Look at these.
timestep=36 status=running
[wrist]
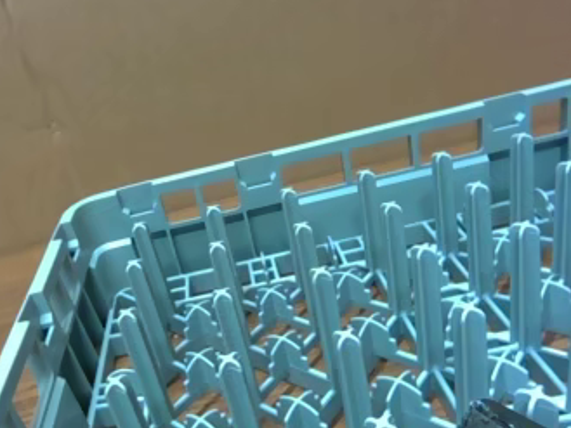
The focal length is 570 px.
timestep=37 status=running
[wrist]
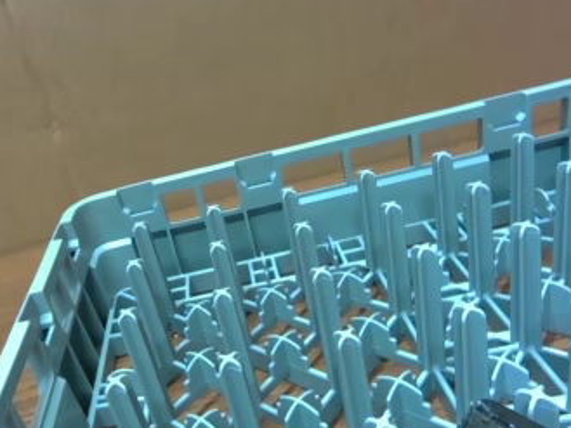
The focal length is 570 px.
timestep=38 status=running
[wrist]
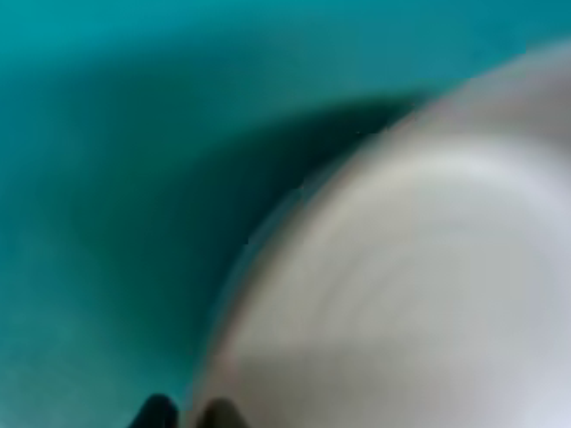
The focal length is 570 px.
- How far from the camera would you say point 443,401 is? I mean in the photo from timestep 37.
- Approx. 32.6 cm
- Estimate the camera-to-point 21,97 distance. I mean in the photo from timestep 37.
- Approx. 53.6 cm
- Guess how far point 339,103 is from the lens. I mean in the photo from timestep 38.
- Approx. 13.1 cm
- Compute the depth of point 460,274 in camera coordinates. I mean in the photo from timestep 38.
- Approx. 13.0 cm
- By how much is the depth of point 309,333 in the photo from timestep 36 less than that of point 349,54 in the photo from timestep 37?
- 18.5 cm
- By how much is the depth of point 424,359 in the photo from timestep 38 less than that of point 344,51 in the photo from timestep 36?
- 44.0 cm
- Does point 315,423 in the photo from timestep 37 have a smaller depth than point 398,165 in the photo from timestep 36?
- Yes
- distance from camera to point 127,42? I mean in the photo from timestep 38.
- Approx. 12.3 cm
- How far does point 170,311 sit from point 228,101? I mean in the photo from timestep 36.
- Approx. 24.3 cm
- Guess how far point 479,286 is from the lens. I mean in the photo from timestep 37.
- Approx. 37.9 cm
